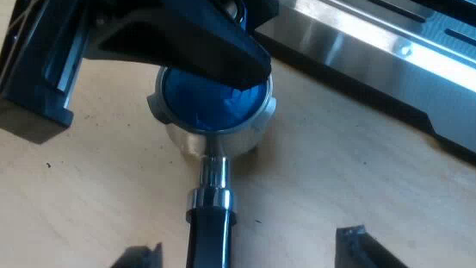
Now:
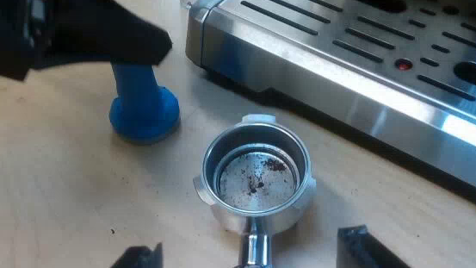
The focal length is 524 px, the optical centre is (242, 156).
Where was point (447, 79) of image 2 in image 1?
[397, 1]
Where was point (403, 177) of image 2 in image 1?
[351, 105]
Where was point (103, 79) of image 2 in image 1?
hidden
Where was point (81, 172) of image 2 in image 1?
hidden
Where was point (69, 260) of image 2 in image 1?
[2, 195]
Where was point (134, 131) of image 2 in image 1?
hidden
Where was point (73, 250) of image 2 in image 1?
[6, 184]
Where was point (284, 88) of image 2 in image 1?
hidden
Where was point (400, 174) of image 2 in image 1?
[349, 102]
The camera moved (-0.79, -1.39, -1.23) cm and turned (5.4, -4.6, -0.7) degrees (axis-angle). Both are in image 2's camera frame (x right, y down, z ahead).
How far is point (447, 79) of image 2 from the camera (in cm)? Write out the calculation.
Same point in image 1: (397, 1)
Lens distortion: small
With the camera's turn undone = (397, 1) rotated by (-5.4, 4.6, 0.7) degrees = (441, 52)
Shift in y = 52 - 79 = -27 px
Pixels from centre = 52 - 156 = -104 px
Depth = (focal length · move down - pixels from centre · move ahead) / shift = (524 · (-1.39) - (-104) · (-1.23)) / (-27) = (-728.36 - 127.92) / (-27) = -856.28 / (-27) = 31.7 cm
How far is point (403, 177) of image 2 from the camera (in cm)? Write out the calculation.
Same point in image 1: (351, 105)
Lens distortion: small
With the camera's turn undone = (351, 105) rotated by (-5.4, 4.6, 0.7) degrees = (395, 156)
Shift in y = 156 - 177 = -21 px
Pixels from centre = 156 - 156 = 0 px
Depth = (focal length · move down - pixels from centre · move ahead) / shift = (524 · (-1.39) - 0 · (-1.23)) / (-21) = (-728.36 - 0) / (-21) = -728.36 / (-21) = 34.7 cm
